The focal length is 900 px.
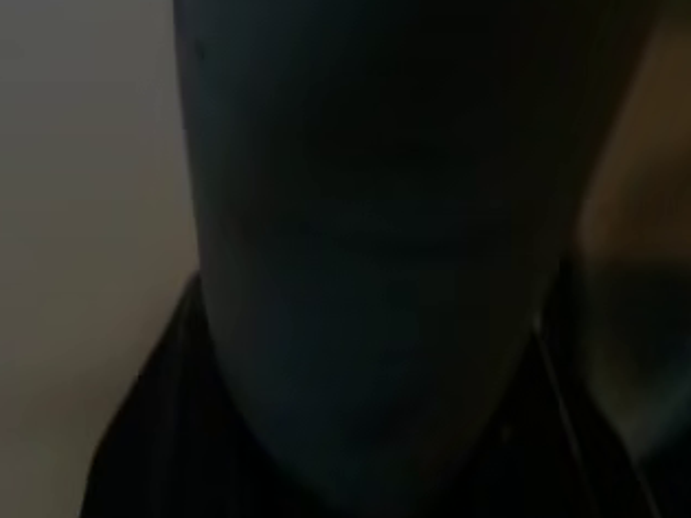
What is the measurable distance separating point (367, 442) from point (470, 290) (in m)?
0.017

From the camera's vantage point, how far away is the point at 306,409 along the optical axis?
0.067 meters

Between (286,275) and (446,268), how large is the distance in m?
0.010

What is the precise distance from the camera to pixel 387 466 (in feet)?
0.234

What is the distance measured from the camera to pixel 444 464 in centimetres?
7.3

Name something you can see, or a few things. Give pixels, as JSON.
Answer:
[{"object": "pale grey broom handle", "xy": [400, 141]}]

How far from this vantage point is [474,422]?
0.234 feet

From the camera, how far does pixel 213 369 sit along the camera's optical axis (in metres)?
0.070

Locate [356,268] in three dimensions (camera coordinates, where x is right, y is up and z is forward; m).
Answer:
(0.001, -0.001, 0.056)

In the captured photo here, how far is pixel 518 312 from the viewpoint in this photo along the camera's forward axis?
2.55 inches

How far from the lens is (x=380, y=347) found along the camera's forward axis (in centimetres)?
6.1

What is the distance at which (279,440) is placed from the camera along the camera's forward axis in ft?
0.230

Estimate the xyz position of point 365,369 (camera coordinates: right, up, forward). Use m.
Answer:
(0.001, -0.008, 0.063)
